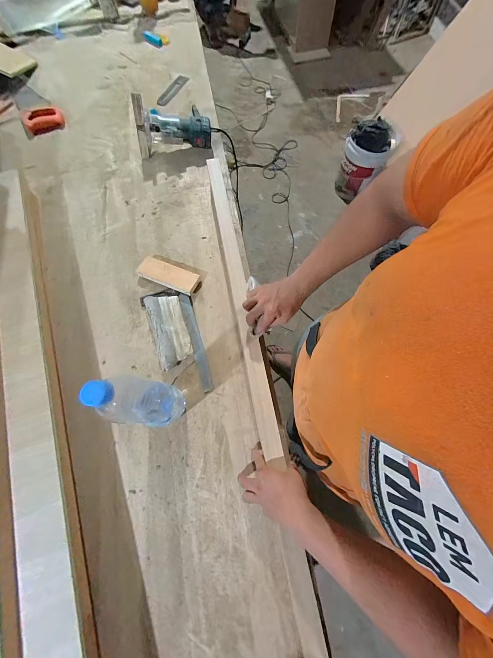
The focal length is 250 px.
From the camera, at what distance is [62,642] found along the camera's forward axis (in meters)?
0.416

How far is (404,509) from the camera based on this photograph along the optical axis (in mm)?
191

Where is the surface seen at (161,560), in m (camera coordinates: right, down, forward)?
(-0.175, 0.477, 0.517)

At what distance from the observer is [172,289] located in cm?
70.7

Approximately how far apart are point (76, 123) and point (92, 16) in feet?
2.406

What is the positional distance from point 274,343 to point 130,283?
0.914 m

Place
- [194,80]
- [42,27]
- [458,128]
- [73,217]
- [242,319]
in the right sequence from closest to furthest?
[458,128] → [242,319] → [73,217] → [194,80] → [42,27]

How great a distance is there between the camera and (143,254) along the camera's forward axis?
75.4 cm

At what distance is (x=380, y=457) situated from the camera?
0.209 meters

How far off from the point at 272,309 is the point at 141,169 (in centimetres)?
74.8

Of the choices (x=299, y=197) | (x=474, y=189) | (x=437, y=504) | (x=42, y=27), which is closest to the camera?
(x=437, y=504)

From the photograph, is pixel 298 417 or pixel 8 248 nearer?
pixel 298 417

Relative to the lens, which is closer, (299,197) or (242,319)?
(242,319)

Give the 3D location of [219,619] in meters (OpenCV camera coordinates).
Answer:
(-0.053, 0.569, 0.490)

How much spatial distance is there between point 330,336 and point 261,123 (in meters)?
2.572

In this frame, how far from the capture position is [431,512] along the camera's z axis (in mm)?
172

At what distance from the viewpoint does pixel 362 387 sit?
246 mm

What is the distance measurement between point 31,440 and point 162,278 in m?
0.468

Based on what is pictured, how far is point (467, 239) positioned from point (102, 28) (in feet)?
6.092

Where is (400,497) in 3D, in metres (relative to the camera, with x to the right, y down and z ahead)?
(0.118, 0.129, 0.192)

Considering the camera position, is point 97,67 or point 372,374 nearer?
point 372,374

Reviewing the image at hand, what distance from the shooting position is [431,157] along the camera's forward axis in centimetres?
26.4

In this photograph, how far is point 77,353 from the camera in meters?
0.626
